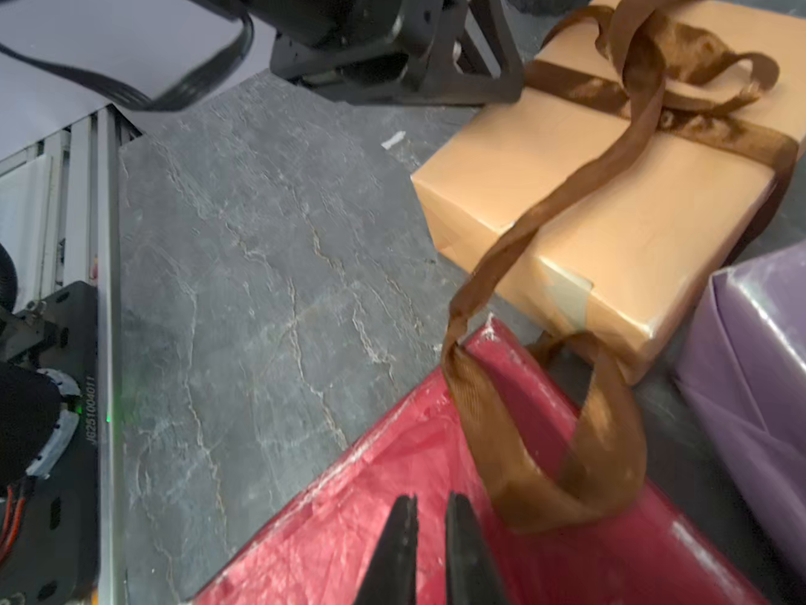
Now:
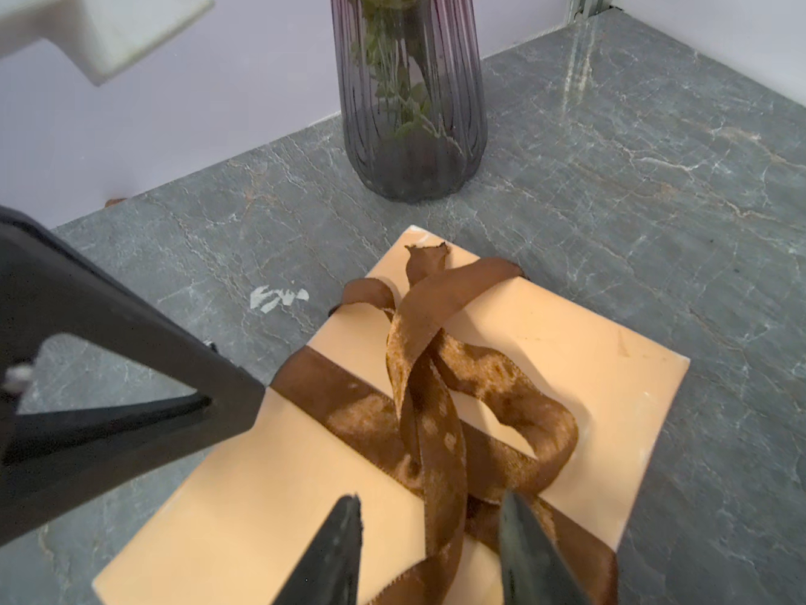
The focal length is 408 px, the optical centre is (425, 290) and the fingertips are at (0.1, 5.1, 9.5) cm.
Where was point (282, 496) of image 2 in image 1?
[537, 138]
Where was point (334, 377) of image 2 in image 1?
[563, 72]
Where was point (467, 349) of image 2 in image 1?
[682, 32]
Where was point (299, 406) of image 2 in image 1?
[541, 89]
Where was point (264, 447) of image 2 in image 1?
[517, 116]
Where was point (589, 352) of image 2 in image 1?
[783, 38]
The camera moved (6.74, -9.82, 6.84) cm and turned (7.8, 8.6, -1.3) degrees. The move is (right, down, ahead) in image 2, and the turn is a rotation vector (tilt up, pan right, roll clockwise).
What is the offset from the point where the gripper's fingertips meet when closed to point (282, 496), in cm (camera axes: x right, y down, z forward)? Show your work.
In image 1: (537, 138)
Lens distortion: small, but non-square pixels can throw off triangulation
Depth by eye ~ 13.2 cm
Right of the camera ~ -4.6 cm
Down from the camera ~ 6.2 cm
Offset = (right, down, depth) - fingertips = (-4.6, 6.2, 13.2) - (0.1, 5.1, 9.5) = (-4.7, 1.1, 3.7) cm
Would closing now pinch that exact spot? no
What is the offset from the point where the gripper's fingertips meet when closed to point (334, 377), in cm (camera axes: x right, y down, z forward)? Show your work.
In image 1: (563, 72)
Lens distortion: small, but non-square pixels can throw off triangulation
Depth by eye ~ 15.2 cm
Right of the camera ~ -3.4 cm
Down from the camera ~ 3.0 cm
Offset = (right, down, depth) - fingertips = (-3.4, 3.0, 15.2) - (0.1, 5.1, 9.5) = (-3.5, -2.1, 5.7) cm
Would closing now pinch that exact spot? no
